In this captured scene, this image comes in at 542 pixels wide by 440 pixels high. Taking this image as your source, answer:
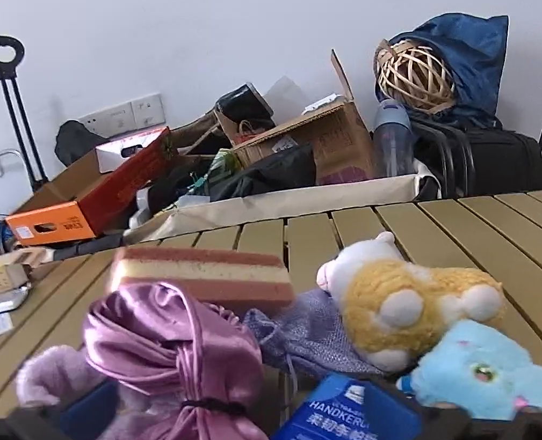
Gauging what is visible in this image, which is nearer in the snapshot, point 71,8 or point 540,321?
point 540,321

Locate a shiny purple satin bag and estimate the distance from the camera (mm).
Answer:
[181,382], 125 mm

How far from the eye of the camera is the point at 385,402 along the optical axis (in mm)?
103

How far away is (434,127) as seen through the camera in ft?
2.025

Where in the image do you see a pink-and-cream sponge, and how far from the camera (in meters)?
(203,273), 0.204 meters

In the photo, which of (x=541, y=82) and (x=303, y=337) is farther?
(x=541, y=82)

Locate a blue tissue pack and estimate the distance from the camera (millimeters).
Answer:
(340, 437), 152 millimeters

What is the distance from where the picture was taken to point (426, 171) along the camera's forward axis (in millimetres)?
592

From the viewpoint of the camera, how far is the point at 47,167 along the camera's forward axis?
43.27 inches

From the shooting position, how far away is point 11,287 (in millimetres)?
486

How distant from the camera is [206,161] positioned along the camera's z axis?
73.1cm

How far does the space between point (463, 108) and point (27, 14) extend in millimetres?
1265

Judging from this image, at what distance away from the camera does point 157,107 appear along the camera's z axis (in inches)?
42.23

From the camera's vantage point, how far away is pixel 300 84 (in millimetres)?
1034

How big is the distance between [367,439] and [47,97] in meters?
1.258

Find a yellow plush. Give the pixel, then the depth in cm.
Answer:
[402, 308], 20.1 cm

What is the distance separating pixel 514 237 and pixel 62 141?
108.3 centimetres

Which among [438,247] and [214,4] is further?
[214,4]

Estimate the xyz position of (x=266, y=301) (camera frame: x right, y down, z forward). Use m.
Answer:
(-0.003, 0.044, 0.215)

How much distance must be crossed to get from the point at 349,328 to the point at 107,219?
541 millimetres

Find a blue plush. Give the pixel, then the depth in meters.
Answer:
[487, 377], 0.144 meters

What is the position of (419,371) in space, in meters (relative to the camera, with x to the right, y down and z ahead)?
(0.070, 0.067, 0.167)
